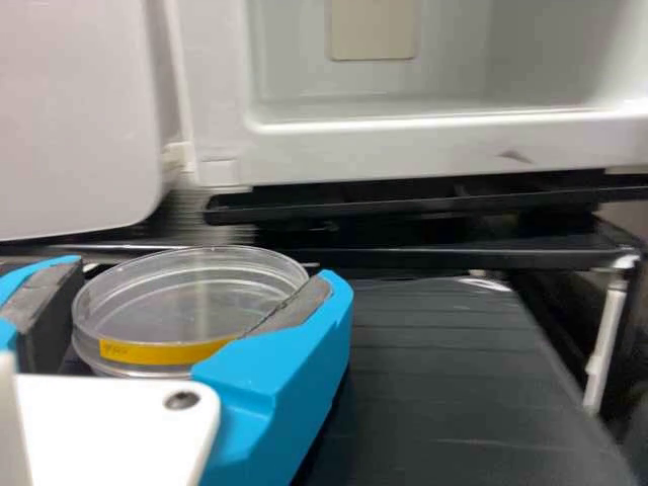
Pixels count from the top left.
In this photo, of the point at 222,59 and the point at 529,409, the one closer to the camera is the point at 529,409.
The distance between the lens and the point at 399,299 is 8.0in.
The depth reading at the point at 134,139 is 11.6in.
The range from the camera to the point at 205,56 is 9.6in.
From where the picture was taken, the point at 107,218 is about 12.3in away.
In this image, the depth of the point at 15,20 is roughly 10.2in.
